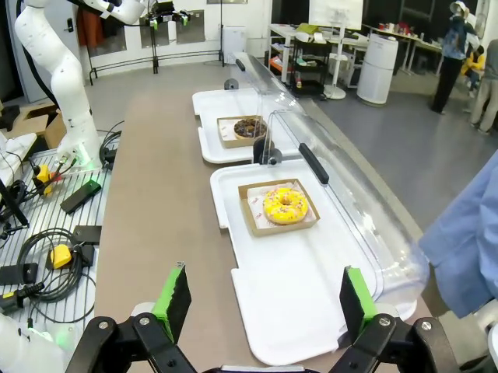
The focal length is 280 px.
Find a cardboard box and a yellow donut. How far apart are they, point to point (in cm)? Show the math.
Cardboard box: pixel (230, 141), depth ≈ 75.8 cm
Yellow donut: pixel (284, 205), depth ≈ 57.2 cm
Difference across the image ≈ 20.5 cm
Depth difference = 75.8 - 57.2 = 18.6 cm
Distance = √(difference across the image² + depth difference²) = √(20.5² + 18.6²) = 27.7 cm
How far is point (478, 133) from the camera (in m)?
2.975
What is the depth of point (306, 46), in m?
2.743
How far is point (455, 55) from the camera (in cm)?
265.6
